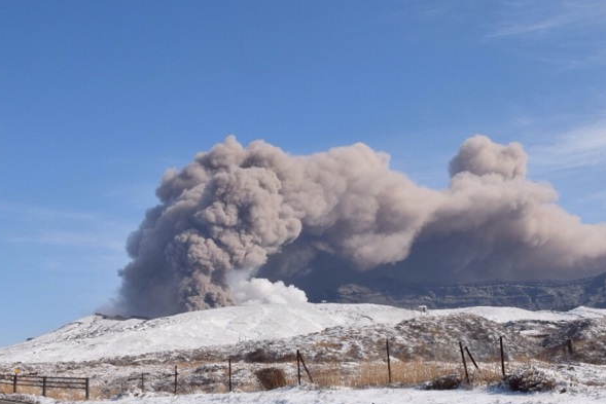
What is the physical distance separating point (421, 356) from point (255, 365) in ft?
50.6

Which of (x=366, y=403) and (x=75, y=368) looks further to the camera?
(x=75, y=368)

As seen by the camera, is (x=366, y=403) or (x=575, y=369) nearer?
(x=366, y=403)

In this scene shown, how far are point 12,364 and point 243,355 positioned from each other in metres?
35.9

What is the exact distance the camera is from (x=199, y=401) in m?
21.1

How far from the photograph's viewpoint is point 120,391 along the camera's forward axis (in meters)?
33.8

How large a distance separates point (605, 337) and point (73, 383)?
102 feet

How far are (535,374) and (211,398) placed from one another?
9.62 meters

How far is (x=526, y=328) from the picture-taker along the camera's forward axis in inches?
2776

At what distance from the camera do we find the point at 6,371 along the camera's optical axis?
6065 centimetres

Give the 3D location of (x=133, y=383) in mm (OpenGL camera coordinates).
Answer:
(-8692, -9372, -36512)

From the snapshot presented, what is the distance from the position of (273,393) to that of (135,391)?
10.2m

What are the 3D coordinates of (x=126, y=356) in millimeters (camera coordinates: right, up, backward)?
(-18075, -15855, -72921)

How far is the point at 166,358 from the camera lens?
2601 inches

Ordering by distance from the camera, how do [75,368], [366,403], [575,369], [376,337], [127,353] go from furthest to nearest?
[127,353] → [75,368] → [376,337] → [575,369] → [366,403]

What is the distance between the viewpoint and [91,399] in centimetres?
2919

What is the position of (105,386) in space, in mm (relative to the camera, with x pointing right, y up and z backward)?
(-10618, -9948, -38359)

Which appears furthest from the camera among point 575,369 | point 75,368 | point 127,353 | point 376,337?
point 127,353

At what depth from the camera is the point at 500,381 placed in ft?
58.0

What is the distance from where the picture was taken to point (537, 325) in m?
73.0

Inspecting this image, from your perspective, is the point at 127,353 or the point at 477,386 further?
the point at 127,353

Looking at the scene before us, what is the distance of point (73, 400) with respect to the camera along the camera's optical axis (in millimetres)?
27973

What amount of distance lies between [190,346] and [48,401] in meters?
51.6
